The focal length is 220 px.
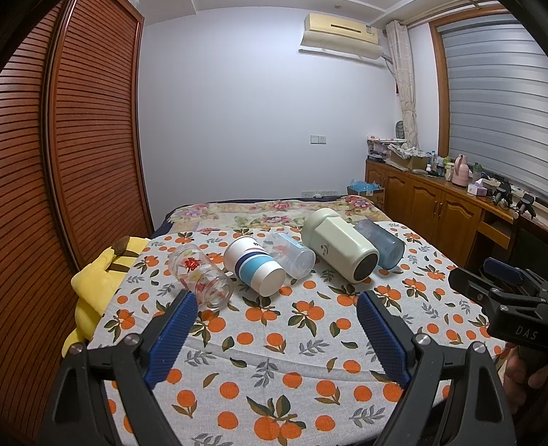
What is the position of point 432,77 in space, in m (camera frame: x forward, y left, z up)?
(1.393, -1.529, 1.447)

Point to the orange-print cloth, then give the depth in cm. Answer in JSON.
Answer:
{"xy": [279, 357], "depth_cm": 21.9}

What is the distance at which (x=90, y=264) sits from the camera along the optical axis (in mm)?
452

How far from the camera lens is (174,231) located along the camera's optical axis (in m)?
1.105

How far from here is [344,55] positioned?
1.826 m

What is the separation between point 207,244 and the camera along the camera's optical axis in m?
0.472

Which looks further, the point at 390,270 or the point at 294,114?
the point at 294,114

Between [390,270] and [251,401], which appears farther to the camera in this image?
[390,270]

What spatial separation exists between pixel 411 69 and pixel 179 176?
8.796ft

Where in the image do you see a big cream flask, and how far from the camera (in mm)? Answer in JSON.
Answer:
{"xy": [340, 249], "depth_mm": 335}

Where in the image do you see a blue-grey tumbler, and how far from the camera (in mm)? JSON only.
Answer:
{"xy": [382, 242], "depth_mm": 364}

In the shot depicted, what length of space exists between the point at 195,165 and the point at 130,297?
2017 mm

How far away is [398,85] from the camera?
174.7cm

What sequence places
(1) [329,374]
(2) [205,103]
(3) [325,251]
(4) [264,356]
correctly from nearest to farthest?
(1) [329,374], (4) [264,356], (3) [325,251], (2) [205,103]

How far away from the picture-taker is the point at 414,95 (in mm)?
1696

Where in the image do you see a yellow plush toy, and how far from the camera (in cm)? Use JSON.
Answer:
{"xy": [99, 277], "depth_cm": 42.6}

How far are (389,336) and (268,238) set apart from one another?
32.1cm

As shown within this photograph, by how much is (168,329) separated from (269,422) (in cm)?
16.0

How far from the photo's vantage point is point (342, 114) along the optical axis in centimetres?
209.4

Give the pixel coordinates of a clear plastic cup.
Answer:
[292,254]

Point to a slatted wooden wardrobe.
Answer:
(63, 173)

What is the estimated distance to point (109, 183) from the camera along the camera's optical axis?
2.678ft

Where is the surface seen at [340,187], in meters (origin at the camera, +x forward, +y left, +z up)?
(2.421, -0.753, 0.404)
